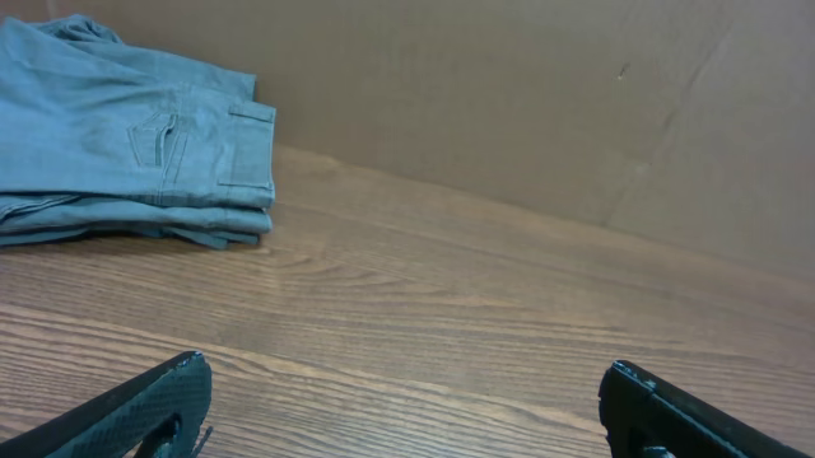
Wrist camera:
1. Say the depth of the cloth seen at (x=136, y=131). [mm] Digits only.
382
2. Which direction, left or right, aligns the end effector with the cloth?
left
